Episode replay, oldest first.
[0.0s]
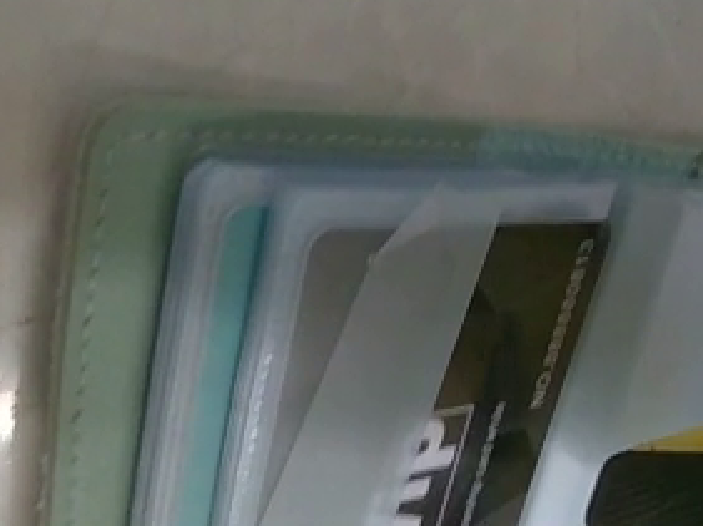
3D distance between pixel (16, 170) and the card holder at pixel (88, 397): 2.8 centimeters
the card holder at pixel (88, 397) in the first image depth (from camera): 11.4 centimeters
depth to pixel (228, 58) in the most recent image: 11.3 centimeters
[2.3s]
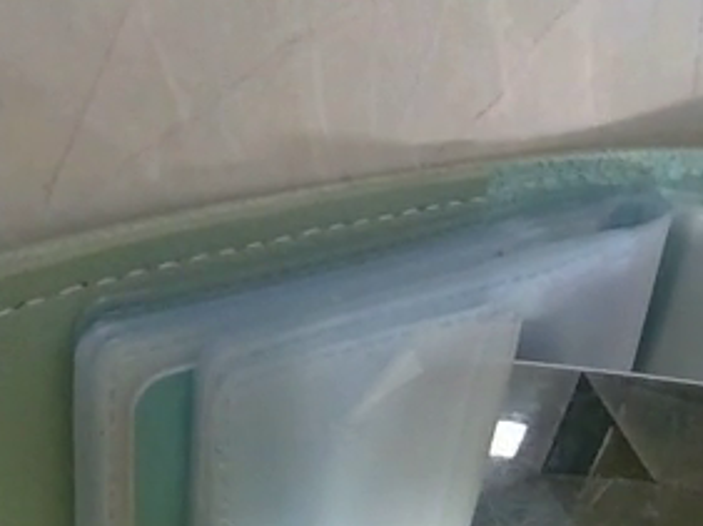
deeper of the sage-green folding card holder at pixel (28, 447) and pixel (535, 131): pixel (535, 131)
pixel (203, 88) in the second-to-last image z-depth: 11.3 centimeters
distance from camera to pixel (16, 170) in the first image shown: 10.3 centimeters
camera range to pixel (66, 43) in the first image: 10.2 centimeters
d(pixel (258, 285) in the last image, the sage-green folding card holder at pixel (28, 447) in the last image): 2.5 centimeters
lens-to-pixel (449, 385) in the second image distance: 9.4 centimeters
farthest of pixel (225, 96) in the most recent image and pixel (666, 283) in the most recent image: pixel (666, 283) in the most recent image
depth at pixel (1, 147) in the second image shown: 7.5 centimeters
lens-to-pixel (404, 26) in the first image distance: 12.5 centimeters
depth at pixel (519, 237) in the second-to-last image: 13.1 centimeters
